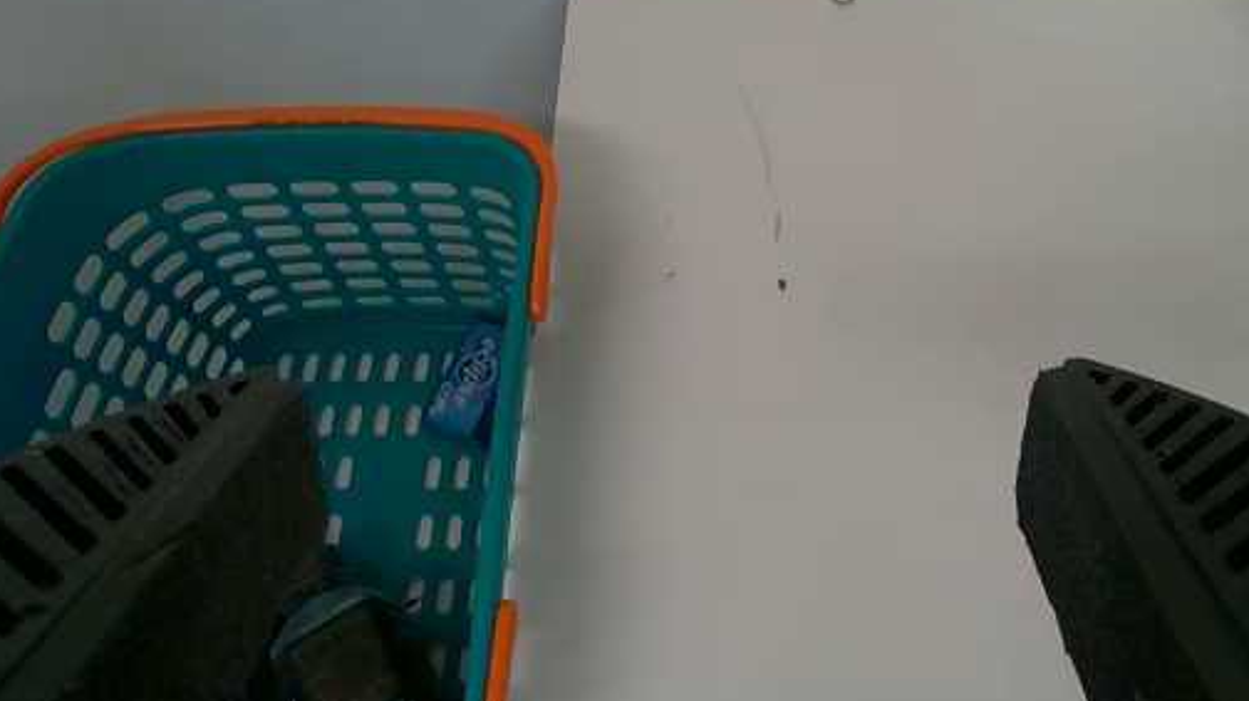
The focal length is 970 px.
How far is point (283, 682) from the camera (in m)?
0.490
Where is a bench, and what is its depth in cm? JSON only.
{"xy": [799, 546], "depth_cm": 44.4}
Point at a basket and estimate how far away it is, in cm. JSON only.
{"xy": [271, 120], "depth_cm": 50.5}
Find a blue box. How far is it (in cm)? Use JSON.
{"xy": [467, 375], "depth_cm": 61.2}
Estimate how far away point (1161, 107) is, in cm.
55.9
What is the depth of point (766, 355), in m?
0.489
